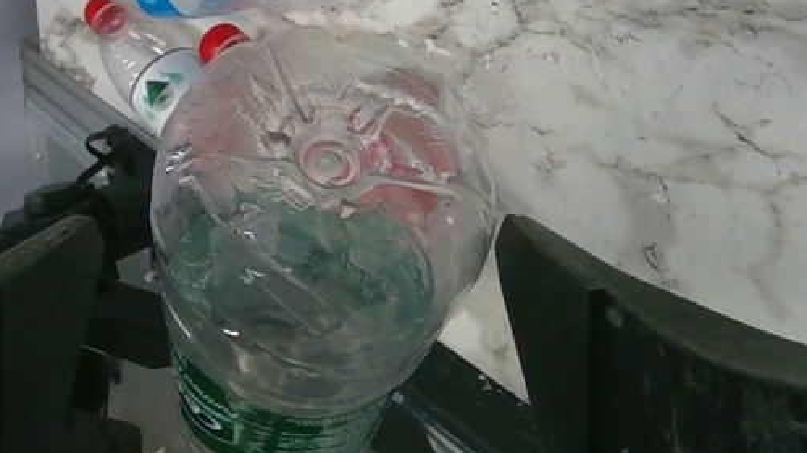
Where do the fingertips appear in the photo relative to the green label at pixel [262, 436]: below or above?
In the photo, the fingertips are above the green label at pixel [262, 436].

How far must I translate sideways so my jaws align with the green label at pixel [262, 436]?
That's 0.3 inches to the left.

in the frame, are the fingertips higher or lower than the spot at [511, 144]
In the frame, the fingertips appear lower than the spot at [511, 144].

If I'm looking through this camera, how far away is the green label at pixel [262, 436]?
Close to 6.4 inches.

